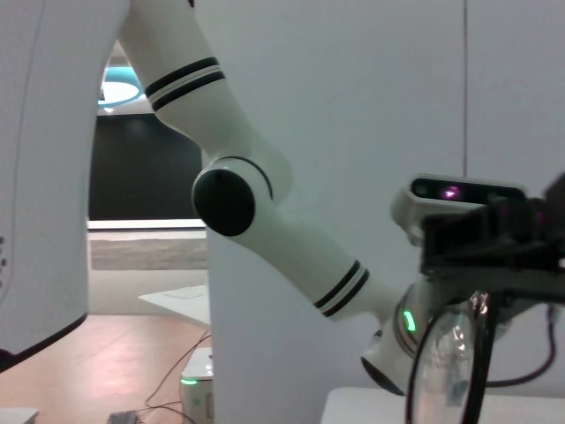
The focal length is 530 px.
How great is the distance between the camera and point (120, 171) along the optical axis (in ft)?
9.636

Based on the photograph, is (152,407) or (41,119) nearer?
(41,119)

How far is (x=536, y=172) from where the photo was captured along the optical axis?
637mm

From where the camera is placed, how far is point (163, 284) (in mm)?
2590

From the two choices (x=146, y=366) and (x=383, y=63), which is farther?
(x=146, y=366)

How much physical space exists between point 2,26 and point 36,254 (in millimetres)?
102

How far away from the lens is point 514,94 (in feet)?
2.066

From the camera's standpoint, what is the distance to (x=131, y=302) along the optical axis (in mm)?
2485

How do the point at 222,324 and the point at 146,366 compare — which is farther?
the point at 146,366

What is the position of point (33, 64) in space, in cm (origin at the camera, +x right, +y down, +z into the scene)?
(-11.8, -6.9, 25.0)

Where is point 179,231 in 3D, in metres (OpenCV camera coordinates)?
(-0.606, 0.102, 2.978)

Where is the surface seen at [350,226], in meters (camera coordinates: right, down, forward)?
(0.077, 0.016, 0.670)

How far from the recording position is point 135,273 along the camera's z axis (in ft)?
8.867

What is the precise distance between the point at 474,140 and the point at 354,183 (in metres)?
0.150

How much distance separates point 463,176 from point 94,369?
1.662m

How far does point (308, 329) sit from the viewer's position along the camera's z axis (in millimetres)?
691

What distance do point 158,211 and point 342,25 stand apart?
2.442 m

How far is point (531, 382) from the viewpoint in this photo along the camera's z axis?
677 mm

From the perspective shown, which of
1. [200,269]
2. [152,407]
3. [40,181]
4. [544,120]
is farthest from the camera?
[200,269]

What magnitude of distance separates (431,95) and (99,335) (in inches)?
76.00

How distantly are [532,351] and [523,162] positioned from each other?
0.232m

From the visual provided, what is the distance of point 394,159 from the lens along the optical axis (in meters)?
0.653

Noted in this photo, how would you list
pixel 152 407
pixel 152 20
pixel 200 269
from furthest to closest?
pixel 200 269 → pixel 152 407 → pixel 152 20
